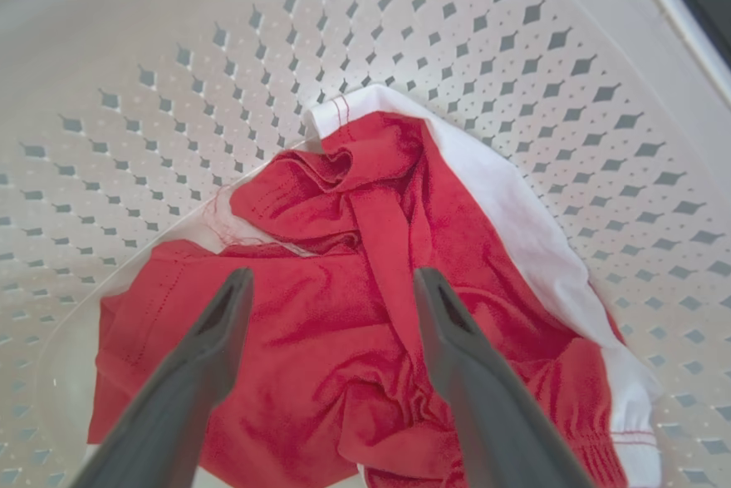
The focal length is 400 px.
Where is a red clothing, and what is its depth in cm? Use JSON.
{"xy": [315, 347], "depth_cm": 18.7}
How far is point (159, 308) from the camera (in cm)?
19.3
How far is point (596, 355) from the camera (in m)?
0.151
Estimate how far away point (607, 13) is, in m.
0.121
